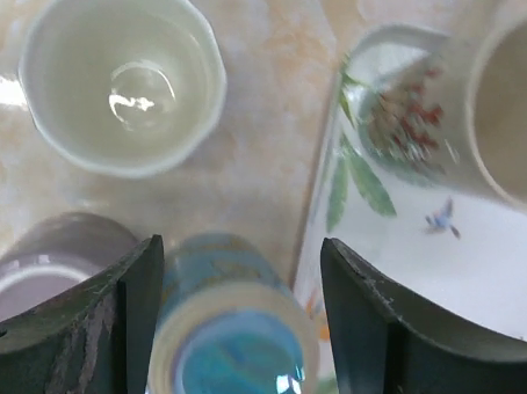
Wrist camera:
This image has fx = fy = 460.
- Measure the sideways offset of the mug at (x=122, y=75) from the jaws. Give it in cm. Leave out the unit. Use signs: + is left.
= 8.2
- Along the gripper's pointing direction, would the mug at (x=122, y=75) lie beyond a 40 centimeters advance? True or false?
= False.
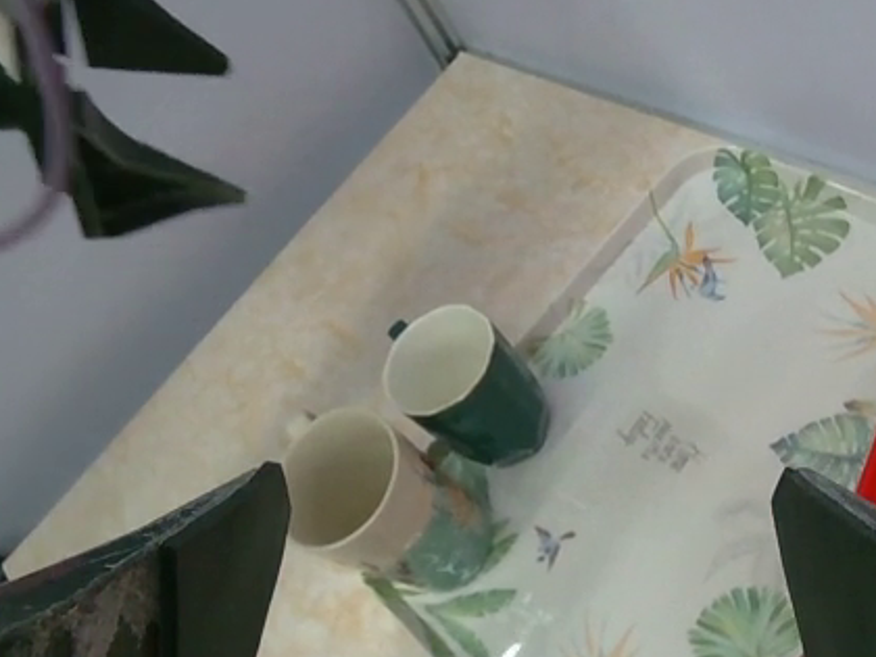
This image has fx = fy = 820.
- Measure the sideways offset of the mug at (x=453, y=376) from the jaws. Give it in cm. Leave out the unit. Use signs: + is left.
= 6.0
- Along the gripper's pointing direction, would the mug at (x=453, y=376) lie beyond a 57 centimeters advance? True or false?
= False.
